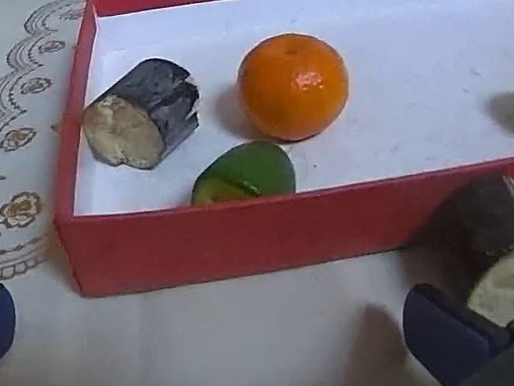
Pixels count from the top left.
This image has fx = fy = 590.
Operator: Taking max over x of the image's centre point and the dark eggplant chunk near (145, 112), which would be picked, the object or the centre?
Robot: the centre
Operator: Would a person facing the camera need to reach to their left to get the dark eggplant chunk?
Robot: no
